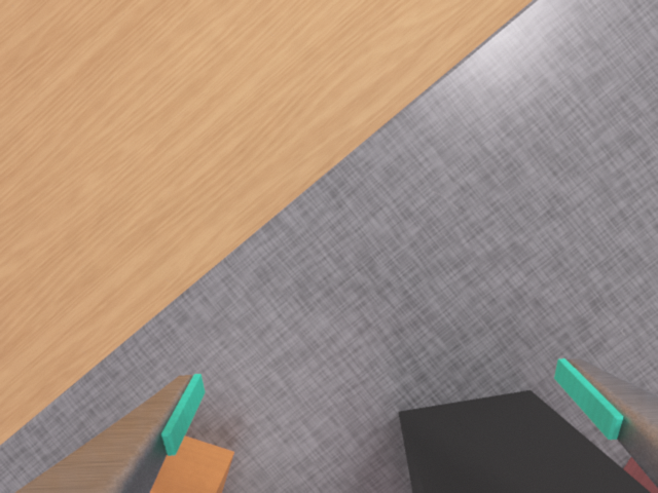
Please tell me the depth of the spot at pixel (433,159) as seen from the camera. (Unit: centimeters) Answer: 17.9 centimeters
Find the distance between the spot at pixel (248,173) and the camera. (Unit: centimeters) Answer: 95.2 centimeters
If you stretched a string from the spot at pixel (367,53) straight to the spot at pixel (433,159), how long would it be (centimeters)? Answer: 88.4 centimeters
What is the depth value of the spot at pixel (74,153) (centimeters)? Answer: 96.1 centimeters
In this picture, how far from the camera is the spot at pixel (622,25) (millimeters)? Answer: 173 millimeters
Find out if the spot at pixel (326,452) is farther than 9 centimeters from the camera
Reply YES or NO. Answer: YES
